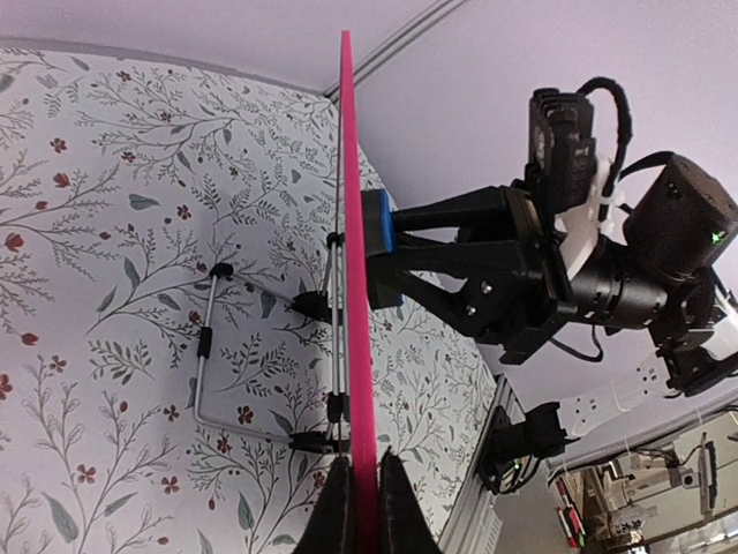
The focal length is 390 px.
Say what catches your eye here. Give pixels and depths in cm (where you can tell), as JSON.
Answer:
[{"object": "pink strip", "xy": [352, 230], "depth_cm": 13.7}, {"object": "wire stand", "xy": [208, 369]}]

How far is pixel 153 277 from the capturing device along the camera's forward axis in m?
0.30

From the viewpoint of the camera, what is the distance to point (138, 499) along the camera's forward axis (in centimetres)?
20.4

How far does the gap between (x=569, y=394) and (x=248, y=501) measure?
74.5 centimetres

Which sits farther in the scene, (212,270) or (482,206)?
(212,270)

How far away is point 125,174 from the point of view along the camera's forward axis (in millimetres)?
313

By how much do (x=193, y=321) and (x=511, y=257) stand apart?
25.7 centimetres

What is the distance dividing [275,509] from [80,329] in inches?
8.20

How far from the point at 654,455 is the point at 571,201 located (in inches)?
33.98

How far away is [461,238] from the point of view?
228 mm

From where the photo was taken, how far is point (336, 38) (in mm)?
646

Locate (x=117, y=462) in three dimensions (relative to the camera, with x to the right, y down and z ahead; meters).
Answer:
(-0.166, 0.127, 0.206)

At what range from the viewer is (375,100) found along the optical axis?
2.650 feet

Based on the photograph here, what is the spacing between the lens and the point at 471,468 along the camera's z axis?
21.16 inches

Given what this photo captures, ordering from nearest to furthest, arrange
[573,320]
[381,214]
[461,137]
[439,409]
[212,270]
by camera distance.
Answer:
[381,214] → [573,320] → [212,270] → [439,409] → [461,137]

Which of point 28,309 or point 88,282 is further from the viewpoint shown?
point 88,282

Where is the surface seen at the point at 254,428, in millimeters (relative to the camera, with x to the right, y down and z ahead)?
(-94, 133, 307)

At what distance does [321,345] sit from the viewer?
1.392ft
